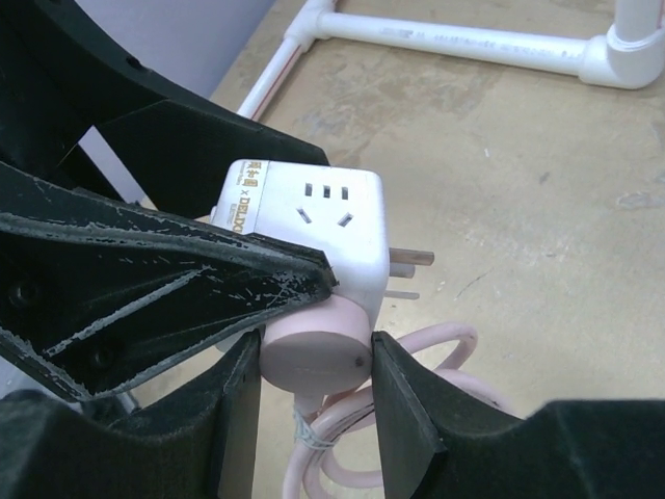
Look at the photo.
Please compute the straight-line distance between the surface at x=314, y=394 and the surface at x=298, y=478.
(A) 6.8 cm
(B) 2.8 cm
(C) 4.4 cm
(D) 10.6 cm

C

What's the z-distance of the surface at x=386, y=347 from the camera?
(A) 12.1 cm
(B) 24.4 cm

A

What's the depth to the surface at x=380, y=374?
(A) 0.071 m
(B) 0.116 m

B

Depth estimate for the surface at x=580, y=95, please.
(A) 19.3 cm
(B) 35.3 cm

B

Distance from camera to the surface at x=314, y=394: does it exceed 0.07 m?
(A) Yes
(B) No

A

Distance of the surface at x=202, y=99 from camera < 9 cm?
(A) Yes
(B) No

B

